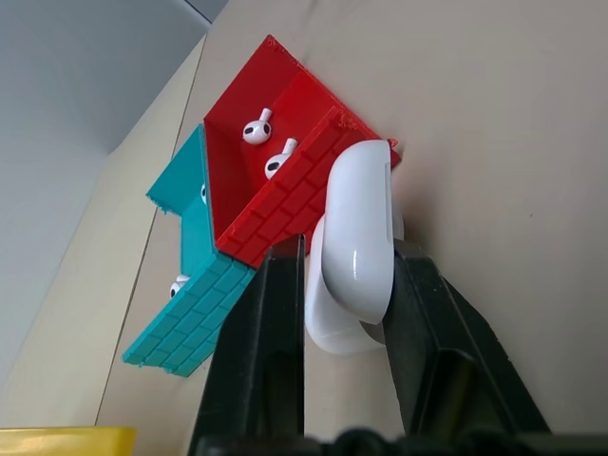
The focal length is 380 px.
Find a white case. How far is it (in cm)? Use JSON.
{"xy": [352, 242], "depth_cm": 7.7}
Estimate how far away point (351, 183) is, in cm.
8.6
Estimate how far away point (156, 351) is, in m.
0.168
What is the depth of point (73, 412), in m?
0.254
